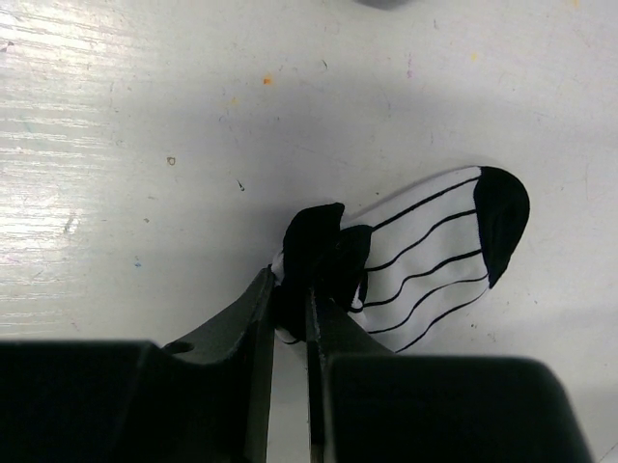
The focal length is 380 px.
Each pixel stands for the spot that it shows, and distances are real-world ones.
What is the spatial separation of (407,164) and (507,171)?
58mm

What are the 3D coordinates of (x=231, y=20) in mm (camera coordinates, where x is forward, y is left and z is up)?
(123, 25, 70)

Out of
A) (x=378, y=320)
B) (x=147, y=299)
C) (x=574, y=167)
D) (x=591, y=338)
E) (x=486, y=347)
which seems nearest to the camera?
(x=147, y=299)

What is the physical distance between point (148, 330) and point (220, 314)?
0.066m

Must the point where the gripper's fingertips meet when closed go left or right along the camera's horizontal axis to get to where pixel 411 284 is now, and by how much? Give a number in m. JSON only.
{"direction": "right", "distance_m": 0.055}

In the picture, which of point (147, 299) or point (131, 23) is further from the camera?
point (147, 299)

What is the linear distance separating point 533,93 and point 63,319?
219 millimetres

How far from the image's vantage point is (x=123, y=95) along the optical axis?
119 millimetres

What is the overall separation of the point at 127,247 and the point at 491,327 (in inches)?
7.71

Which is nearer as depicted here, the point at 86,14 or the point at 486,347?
the point at 86,14

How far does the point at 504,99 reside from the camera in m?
0.169

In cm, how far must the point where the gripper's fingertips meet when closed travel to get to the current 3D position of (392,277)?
5.1

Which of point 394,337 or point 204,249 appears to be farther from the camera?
point 394,337

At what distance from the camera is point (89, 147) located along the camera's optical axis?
0.396 feet

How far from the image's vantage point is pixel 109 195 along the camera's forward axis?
127mm

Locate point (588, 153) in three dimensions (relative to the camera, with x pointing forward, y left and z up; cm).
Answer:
(19.9, -15.0, 4.3)

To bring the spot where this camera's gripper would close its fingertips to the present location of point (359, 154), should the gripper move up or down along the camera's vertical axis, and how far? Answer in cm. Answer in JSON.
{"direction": "up", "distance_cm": 5.0}

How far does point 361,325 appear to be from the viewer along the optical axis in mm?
171

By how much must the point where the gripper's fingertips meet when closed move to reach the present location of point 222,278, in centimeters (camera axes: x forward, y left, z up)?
(0.2, 2.8, 0.0)

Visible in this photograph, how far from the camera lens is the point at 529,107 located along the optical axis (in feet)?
0.577

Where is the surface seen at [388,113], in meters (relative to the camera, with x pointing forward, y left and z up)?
(0.152, -0.033, 0.049)

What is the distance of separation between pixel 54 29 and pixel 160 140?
0.041 metres

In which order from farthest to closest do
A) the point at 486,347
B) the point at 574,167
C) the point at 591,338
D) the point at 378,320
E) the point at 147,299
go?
the point at 591,338 → the point at 486,347 → the point at 574,167 → the point at 378,320 → the point at 147,299

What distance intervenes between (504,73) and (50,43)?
17.2cm

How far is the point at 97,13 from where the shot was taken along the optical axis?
11.0cm

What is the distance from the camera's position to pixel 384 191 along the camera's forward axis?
164 mm

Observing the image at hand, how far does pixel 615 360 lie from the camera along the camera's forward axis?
278 mm
